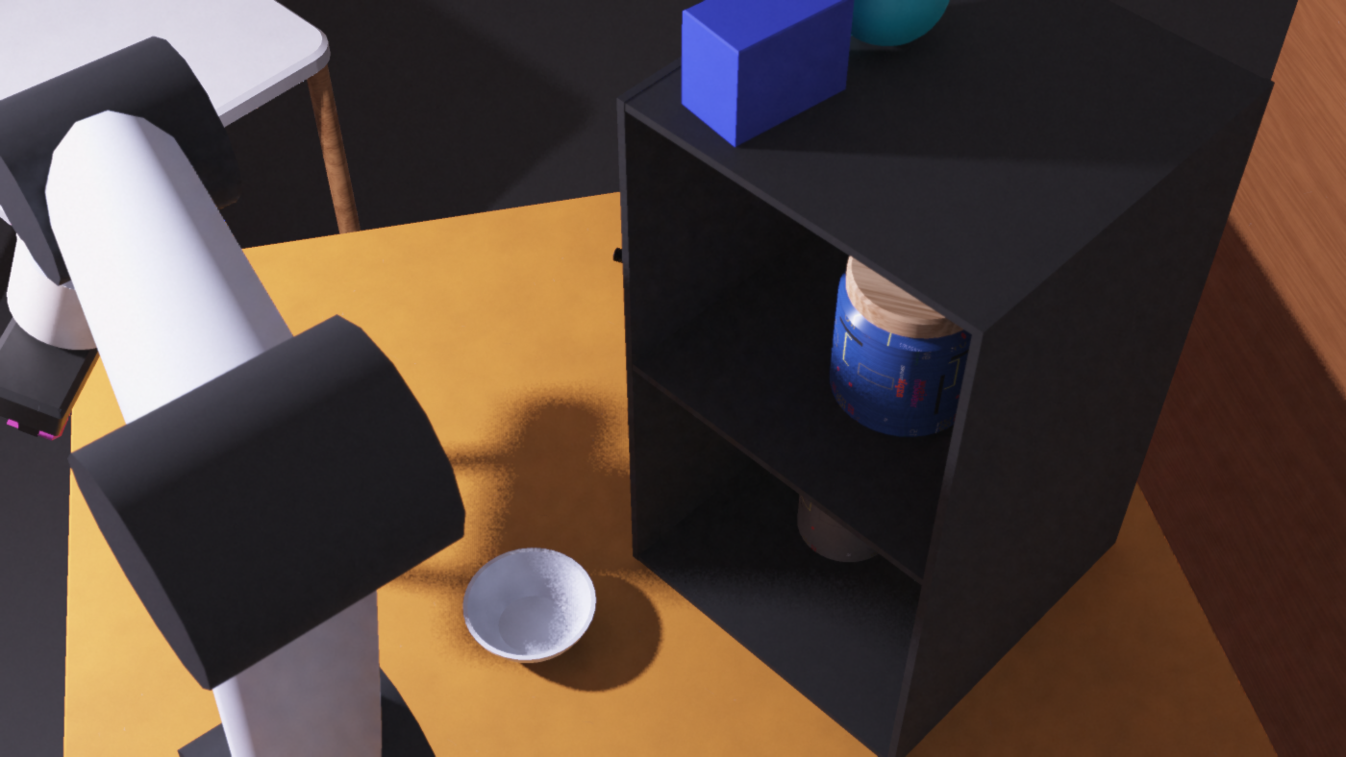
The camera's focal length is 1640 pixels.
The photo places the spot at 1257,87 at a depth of 0.853 m.
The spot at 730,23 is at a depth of 0.793 m.
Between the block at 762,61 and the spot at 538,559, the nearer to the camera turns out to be the block at 762,61.
